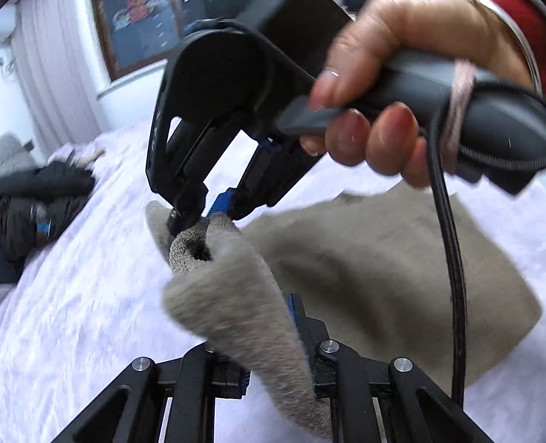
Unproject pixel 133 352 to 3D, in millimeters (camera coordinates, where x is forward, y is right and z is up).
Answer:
(241, -184, -170)

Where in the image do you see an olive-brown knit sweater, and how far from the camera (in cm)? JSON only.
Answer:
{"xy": [386, 269], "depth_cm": 25.5}

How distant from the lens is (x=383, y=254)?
27.2 cm

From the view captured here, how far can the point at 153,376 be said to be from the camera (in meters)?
0.059

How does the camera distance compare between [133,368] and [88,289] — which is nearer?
[133,368]

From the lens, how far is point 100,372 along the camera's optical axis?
0.216m

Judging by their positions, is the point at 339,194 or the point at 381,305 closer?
the point at 381,305

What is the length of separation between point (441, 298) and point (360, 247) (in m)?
0.121

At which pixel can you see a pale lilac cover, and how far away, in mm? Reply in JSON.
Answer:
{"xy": [77, 323], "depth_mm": 279}

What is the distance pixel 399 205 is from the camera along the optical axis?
346 mm

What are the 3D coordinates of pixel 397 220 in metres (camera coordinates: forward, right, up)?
(0.320, 0.183, 0.004)

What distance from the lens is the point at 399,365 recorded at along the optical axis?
6.1cm

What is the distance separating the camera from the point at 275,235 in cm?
33.1

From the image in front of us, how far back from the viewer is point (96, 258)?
1.262 feet

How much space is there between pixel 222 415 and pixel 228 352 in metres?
0.187

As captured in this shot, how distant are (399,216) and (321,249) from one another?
14.3cm

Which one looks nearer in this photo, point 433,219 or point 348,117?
point 348,117

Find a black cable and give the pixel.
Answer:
(452, 253)

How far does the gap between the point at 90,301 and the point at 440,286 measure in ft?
1.743

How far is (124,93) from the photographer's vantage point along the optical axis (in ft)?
4.768
